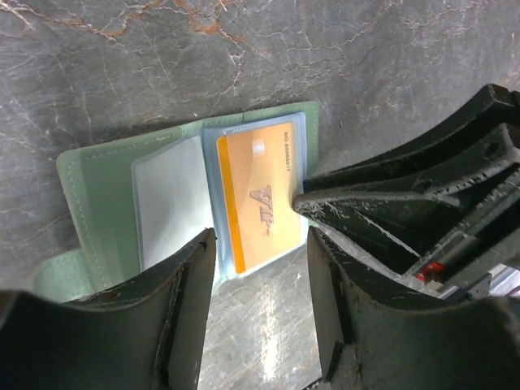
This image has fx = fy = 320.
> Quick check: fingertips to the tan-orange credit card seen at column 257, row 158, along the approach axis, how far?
Roughly 56 millimeters
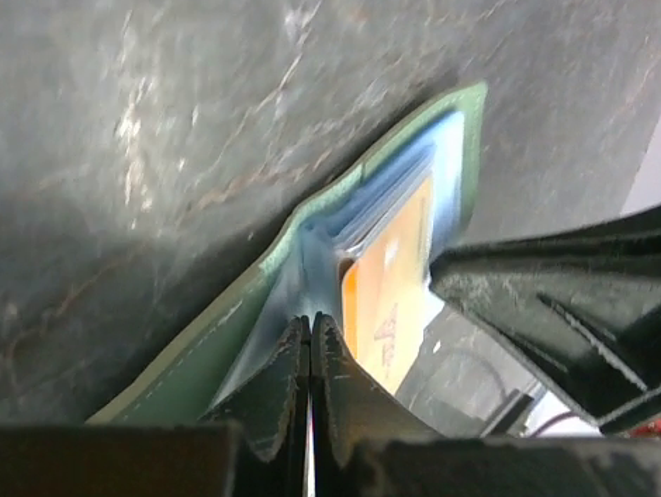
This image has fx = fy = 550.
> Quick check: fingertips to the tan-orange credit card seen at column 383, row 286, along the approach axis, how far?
Roughly 19 millimeters
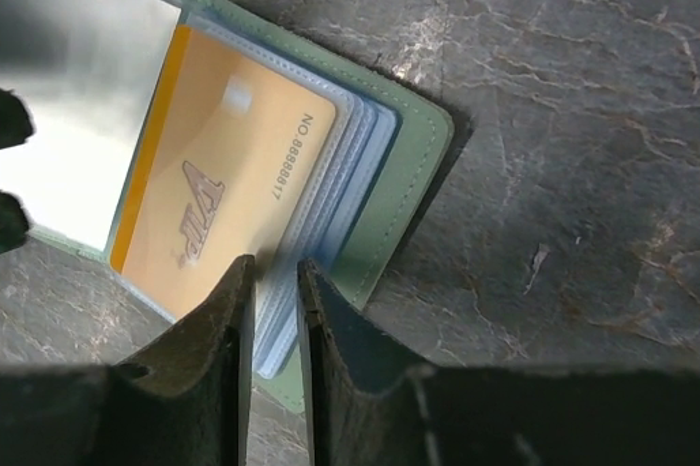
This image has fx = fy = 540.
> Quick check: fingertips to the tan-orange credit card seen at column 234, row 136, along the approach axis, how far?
Roughly 27 millimeters
